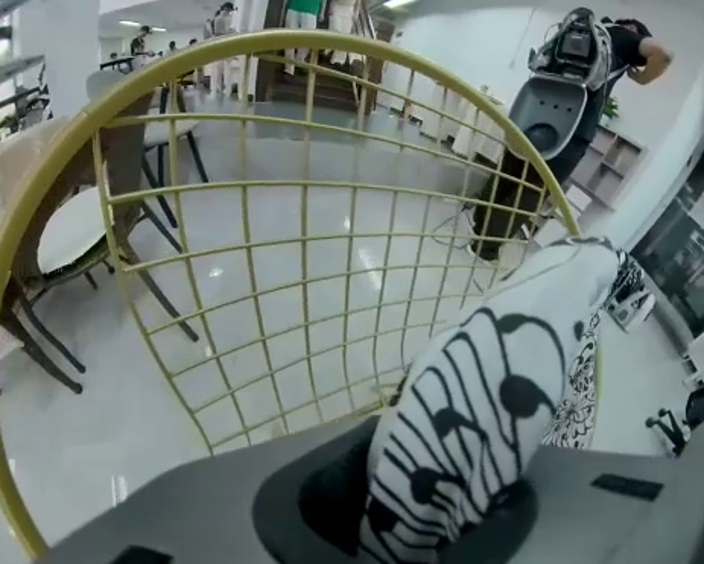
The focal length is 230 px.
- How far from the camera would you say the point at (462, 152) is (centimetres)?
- About 227cm.
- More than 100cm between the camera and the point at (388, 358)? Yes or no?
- No.
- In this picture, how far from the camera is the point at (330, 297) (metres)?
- About 0.89m.
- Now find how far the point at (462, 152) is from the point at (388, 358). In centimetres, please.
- About 259cm.
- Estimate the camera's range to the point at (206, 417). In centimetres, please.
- About 52cm.
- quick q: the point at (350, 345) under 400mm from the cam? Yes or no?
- No.
